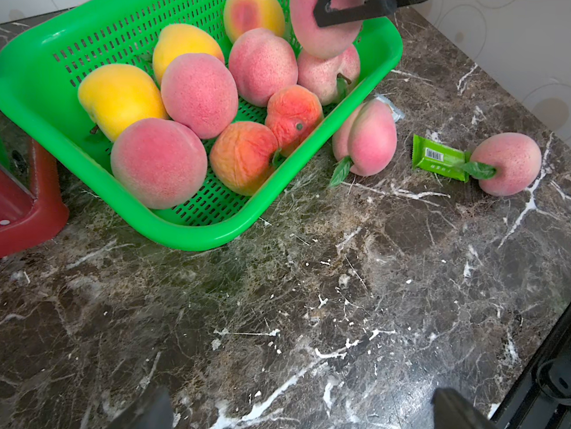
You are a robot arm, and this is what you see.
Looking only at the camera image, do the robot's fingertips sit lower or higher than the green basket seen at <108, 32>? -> lower
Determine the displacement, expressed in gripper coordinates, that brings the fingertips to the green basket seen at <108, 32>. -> left by 19.9 centimetres; up by 12.5 centimetres; forward by 30.0 centimetres
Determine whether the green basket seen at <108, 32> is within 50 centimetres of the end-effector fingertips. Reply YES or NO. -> YES
